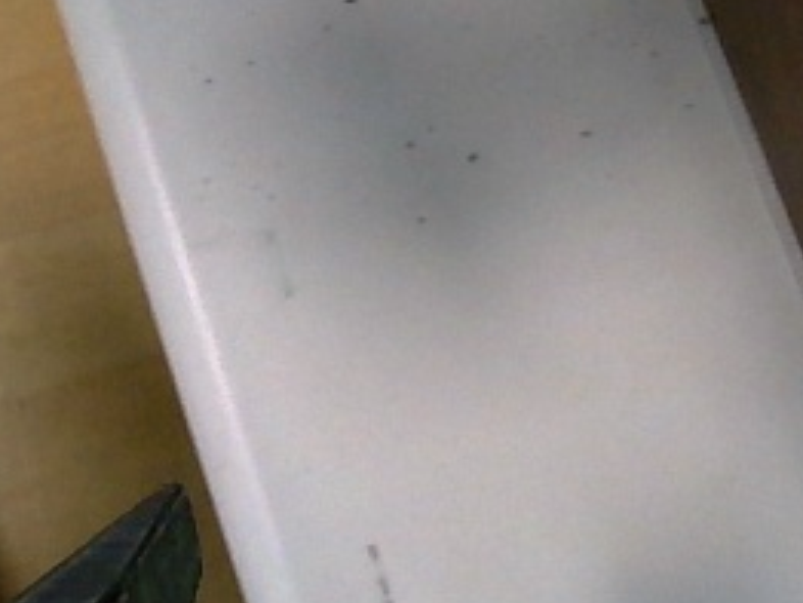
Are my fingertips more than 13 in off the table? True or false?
False
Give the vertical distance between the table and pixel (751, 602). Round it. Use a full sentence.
Pixel (751, 602) is 0 in above the table.
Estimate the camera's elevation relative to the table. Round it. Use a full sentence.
The camera is 10 in above the table.
